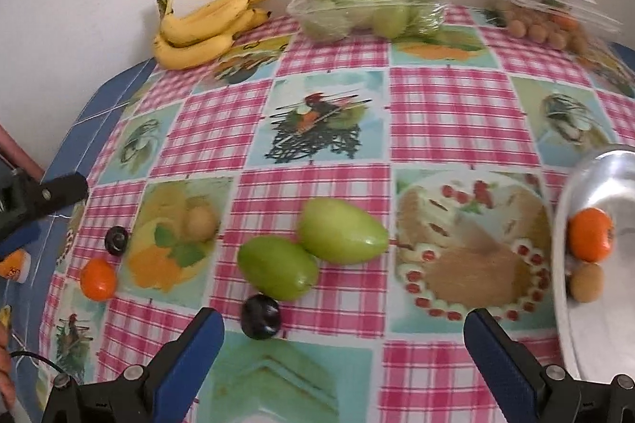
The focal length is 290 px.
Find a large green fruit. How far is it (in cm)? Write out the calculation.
Pixel: (275, 265)
Opposite edges: (256, 289), (297, 244)
Apparent size = sqrt((297 - 256)**2 + (289 - 244)**2) = 61 px
Physical size ~ 3.6 cm
Depth = focal length * physical size / apparent size = 290 * 3.6 / 61 = 17.1 cm
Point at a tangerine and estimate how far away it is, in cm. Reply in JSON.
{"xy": [590, 228], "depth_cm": 13.2}
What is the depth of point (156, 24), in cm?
37.6
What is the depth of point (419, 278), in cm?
17.2
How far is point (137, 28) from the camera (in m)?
0.373
